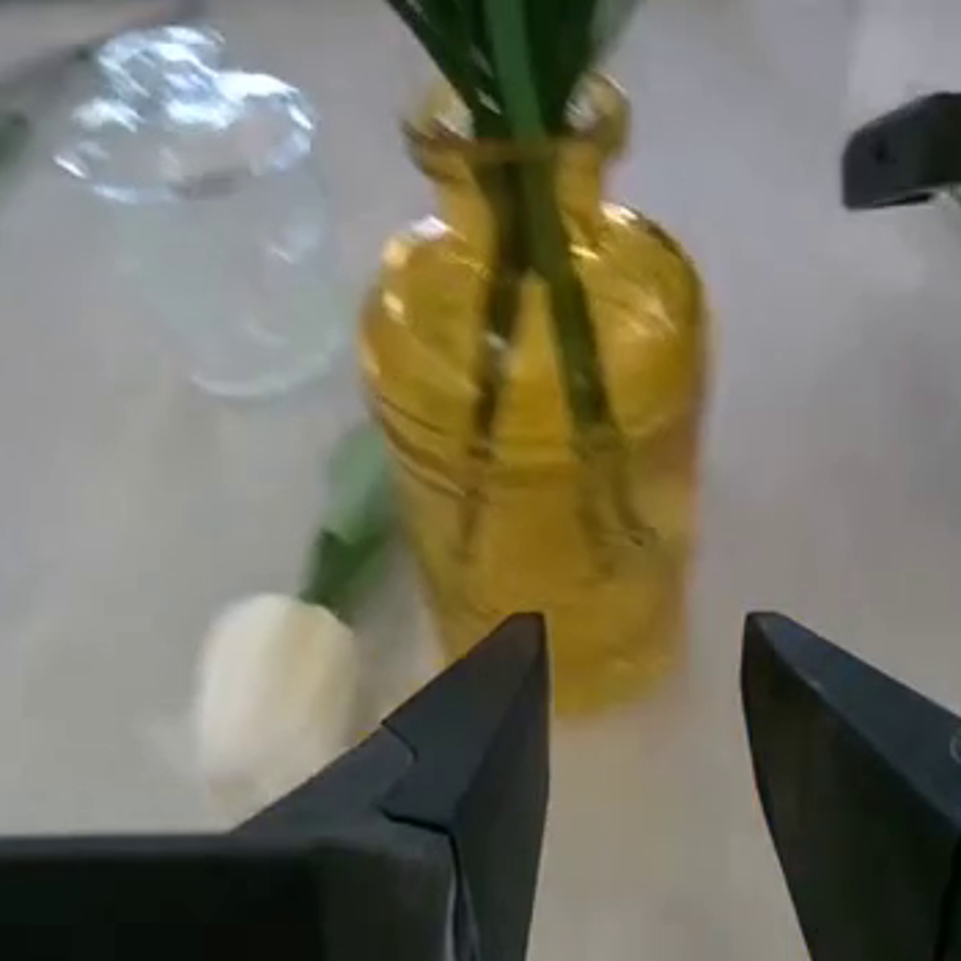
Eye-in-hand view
Which is horizontally closer to the image's left edge, the yellow vase or the white bud?
The white bud
If the yellow vase were shoved straight away from the white bud, which way would it slide in the camera's view, left or right?
Right
If the robot must leave behind whichever item appears nearer the top of the photo, which of the yellow vase or the white bud does it take?
The white bud
